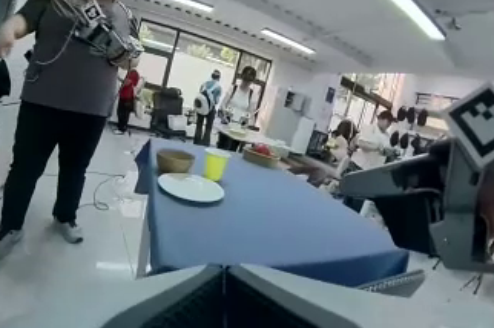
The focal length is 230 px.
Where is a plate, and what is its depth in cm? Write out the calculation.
Pixel: (197, 189)
Edge pixels: (158, 179), (222, 195)
Size in the image = √((222 − 158)² + (195 − 179)²) = 66 px
True size ≈ 15.0 cm
Depth = focal length × true size ÷ size in the image = 230 × 15.0 ÷ 66 = 52.3 cm
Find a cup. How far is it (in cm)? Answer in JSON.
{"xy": [217, 158], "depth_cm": 61.7}
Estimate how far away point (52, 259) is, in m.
1.04
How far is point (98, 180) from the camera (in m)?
2.13
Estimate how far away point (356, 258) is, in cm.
39.1
